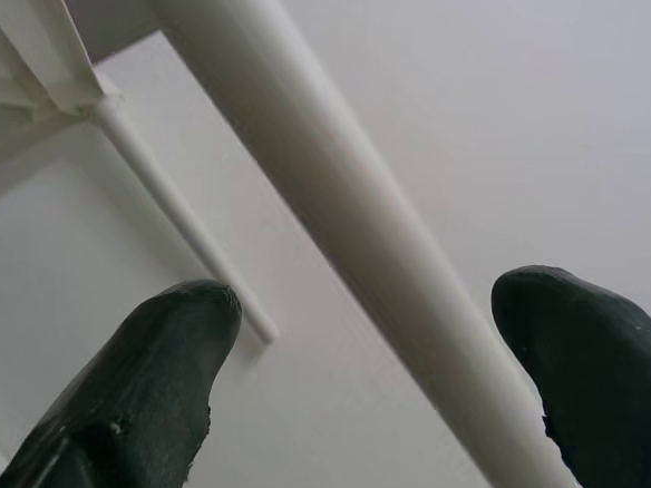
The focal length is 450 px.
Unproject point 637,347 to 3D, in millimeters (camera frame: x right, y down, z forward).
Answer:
(45, 15, 65)

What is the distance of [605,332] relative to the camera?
6.9 centimetres

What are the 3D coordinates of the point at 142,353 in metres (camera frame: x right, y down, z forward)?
(-0.026, 0.016, 0.064)

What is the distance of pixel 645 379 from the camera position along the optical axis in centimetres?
6.0

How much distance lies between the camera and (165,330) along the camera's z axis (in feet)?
0.231

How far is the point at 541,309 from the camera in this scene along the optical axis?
0.288ft

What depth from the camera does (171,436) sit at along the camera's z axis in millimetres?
68

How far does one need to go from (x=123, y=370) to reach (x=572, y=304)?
0.247ft

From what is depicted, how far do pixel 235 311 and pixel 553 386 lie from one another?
67 millimetres

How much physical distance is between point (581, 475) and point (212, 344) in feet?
0.223

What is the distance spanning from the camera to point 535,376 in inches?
3.56

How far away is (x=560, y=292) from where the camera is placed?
8.5 cm

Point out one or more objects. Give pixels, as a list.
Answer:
- attached leg (362, 251)

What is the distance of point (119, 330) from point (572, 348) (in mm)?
76

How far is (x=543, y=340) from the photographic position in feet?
0.273
